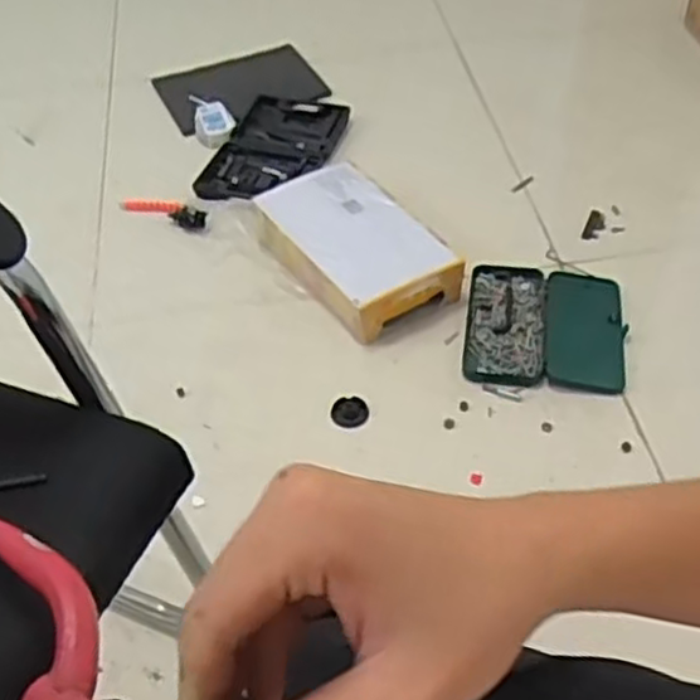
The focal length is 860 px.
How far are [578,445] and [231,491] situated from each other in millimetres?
497

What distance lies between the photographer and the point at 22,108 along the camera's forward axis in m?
1.812

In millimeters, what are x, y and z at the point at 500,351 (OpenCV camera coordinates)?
(231, 4, 1318)

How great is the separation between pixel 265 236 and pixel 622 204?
0.659 metres

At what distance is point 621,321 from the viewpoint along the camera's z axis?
1.389 metres

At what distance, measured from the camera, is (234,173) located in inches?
65.87

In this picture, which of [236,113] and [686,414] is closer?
[686,414]

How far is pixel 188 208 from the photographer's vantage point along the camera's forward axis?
155.6cm

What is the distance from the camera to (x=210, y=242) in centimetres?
151.4

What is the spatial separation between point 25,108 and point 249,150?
19.80 inches

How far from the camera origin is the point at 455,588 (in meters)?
0.239

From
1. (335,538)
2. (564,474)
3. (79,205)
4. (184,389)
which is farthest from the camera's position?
(79,205)

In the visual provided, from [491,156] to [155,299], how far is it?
2.303 ft

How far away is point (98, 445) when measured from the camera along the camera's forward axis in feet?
2.138

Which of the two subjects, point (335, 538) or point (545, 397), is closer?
point (335, 538)

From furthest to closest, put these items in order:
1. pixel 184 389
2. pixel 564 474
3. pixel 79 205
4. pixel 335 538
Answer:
1. pixel 79 205
2. pixel 184 389
3. pixel 564 474
4. pixel 335 538

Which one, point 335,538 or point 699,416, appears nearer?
point 335,538

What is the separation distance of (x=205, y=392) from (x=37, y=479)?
2.258ft

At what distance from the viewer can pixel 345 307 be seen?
51.74 inches

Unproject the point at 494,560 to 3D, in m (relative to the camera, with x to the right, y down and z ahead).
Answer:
(0.042, 0.061, 0.245)

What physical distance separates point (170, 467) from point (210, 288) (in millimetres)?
799

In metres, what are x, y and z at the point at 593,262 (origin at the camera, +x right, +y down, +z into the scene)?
(0.417, -0.148, 1.479)

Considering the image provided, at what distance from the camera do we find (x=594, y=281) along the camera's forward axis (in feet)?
4.688
